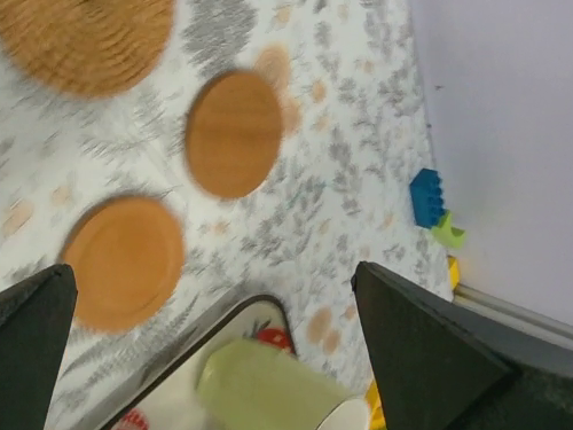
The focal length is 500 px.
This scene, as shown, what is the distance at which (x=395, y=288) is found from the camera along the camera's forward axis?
0.405 feet

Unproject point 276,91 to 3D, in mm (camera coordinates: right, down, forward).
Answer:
(-8, -91, 368)

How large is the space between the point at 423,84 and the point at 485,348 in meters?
0.49

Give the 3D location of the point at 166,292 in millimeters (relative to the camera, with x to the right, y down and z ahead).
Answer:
(-82, 53, 329)

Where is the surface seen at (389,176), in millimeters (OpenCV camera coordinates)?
(102, -40, 527)

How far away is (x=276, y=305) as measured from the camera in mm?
411

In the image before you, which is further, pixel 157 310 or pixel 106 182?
pixel 157 310

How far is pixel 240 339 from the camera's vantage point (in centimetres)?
39.6

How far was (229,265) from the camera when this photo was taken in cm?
38.2

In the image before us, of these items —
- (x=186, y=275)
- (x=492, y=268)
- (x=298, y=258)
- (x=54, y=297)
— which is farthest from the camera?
(x=492, y=268)

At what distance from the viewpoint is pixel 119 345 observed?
32.1 centimetres

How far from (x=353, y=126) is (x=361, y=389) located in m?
0.34

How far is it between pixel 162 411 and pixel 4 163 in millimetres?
223

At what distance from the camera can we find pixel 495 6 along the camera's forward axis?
0.45 metres

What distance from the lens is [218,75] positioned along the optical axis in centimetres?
32.2

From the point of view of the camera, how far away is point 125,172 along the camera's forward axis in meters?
0.29

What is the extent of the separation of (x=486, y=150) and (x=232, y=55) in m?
0.35

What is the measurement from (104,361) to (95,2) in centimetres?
22.0

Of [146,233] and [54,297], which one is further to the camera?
[146,233]

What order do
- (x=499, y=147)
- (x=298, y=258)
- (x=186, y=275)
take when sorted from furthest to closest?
(x=499, y=147) → (x=298, y=258) → (x=186, y=275)

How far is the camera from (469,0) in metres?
0.46

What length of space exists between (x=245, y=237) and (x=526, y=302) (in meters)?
0.50

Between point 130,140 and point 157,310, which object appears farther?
point 157,310
